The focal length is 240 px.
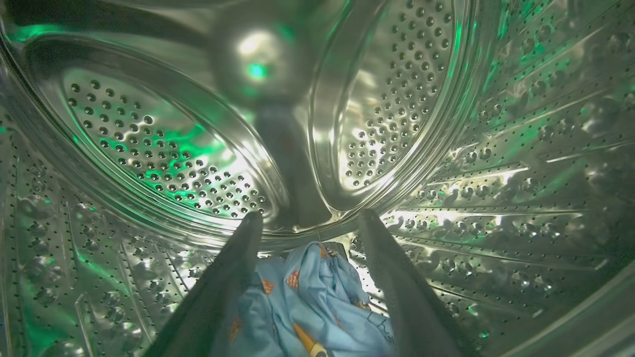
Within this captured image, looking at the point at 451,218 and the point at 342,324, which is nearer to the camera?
the point at 342,324

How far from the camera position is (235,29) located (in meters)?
0.220

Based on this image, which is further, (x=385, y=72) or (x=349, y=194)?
(x=349, y=194)

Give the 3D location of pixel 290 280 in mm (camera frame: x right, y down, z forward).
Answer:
(-25, 103, 232)

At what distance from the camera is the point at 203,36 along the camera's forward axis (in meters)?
0.222

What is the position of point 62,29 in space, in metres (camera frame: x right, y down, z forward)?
(-0.225, -0.127, 0.199)

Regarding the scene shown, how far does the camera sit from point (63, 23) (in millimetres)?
196

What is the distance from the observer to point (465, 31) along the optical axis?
26.3 centimetres

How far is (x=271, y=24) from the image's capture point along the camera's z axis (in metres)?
0.221

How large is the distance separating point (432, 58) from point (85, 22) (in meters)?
0.353

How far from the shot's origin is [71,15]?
19.4 centimetres

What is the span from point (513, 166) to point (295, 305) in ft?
0.791

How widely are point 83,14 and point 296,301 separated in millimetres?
311

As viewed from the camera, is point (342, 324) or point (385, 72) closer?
point (342, 324)

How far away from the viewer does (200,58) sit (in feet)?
0.777

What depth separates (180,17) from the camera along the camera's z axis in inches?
8.12

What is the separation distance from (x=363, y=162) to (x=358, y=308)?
0.193m

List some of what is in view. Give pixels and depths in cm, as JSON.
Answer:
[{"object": "light-blue clothes", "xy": [318, 287], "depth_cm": 22.3}]
